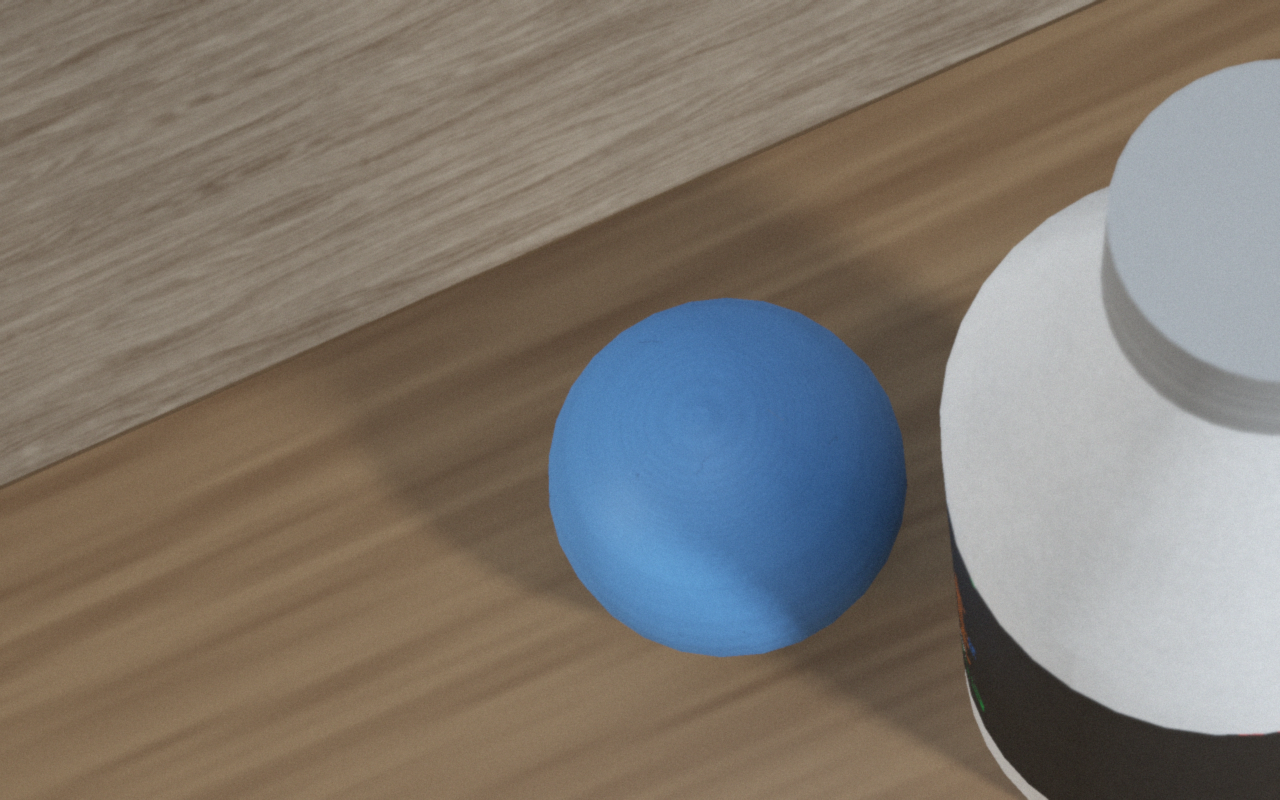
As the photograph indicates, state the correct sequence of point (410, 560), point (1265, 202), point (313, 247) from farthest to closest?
point (313, 247)
point (410, 560)
point (1265, 202)

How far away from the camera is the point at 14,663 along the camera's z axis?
35.2 cm

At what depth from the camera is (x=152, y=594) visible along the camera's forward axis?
352 mm

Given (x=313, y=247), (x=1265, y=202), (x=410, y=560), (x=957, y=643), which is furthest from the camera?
(x=313, y=247)

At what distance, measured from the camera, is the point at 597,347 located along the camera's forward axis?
354 mm

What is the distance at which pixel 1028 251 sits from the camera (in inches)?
8.45

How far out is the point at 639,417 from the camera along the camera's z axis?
11.32 inches

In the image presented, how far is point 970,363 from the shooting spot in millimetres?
212

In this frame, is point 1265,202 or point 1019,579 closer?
point 1265,202

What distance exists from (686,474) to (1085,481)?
0.099 meters

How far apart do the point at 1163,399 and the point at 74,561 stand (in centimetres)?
23.6

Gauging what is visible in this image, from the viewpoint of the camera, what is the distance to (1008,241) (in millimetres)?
347

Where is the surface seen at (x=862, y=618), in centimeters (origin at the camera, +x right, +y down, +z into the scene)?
(3.7, 3.7, 32.8)

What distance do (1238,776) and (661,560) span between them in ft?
0.288

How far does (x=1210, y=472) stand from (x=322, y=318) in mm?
1259

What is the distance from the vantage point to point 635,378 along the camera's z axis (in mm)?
292

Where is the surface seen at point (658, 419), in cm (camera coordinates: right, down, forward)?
(0.3, 0.3, 28.6)

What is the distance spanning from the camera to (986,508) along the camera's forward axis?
0.207 metres

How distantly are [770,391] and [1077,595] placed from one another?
9.3 cm

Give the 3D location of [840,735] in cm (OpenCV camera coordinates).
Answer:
(3.3, 5.5, 32.1)

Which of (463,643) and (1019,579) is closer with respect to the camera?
(1019,579)

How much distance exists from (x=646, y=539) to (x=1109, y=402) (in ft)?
0.368

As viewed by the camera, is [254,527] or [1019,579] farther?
[254,527]
